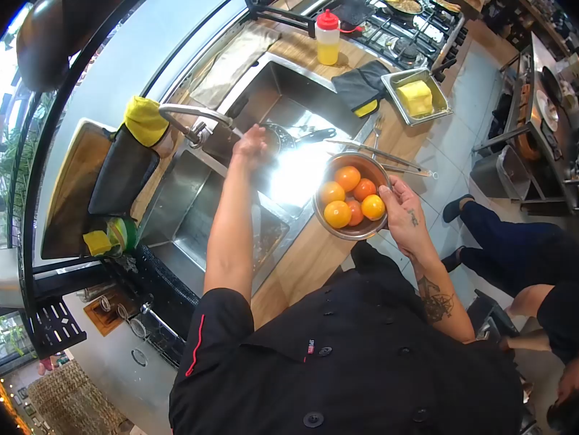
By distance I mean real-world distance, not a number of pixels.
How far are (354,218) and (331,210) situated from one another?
51 mm

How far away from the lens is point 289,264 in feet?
1.912

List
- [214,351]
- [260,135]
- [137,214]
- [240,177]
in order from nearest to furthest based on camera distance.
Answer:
[214,351] < [240,177] < [260,135] < [137,214]

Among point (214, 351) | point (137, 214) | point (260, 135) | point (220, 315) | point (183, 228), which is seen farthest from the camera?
point (183, 228)

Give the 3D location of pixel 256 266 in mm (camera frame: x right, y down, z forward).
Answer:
(-119, 179, 792)

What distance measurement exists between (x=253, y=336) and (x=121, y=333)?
63.9 centimetres

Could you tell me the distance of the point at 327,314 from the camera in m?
0.312

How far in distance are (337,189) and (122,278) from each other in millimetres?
757

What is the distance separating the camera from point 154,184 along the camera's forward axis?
2.076 feet

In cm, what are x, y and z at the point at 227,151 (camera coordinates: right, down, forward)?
(-18.3, -19.7, 62.6)

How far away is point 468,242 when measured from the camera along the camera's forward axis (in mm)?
1300

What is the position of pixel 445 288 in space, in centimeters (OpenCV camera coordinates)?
(27.4, 12.4, 30.6)

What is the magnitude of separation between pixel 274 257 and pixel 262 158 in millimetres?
347

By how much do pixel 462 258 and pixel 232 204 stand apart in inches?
64.33

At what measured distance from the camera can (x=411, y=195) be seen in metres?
0.346

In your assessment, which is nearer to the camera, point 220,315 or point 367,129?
point 220,315

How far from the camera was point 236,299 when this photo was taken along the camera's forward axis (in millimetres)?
315

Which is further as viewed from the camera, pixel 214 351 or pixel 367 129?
pixel 367 129

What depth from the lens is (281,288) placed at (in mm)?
584

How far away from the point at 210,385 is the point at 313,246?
0.437 meters

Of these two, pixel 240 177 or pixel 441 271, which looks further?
pixel 240 177

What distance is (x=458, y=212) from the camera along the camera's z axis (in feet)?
4.371

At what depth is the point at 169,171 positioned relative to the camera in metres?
0.623
